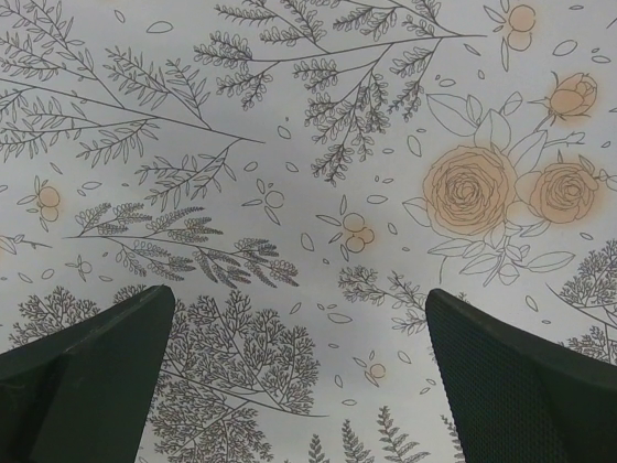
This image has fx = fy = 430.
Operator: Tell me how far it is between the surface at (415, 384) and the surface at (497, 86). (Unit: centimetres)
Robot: 13.8
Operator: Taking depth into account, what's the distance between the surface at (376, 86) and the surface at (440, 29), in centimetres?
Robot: 3.4
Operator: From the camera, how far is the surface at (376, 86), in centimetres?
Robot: 18.5
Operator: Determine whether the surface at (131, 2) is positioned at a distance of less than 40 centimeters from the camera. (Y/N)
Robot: Y
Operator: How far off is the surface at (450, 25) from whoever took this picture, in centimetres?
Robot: 18.0
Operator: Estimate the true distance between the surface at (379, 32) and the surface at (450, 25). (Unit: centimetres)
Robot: 2.9
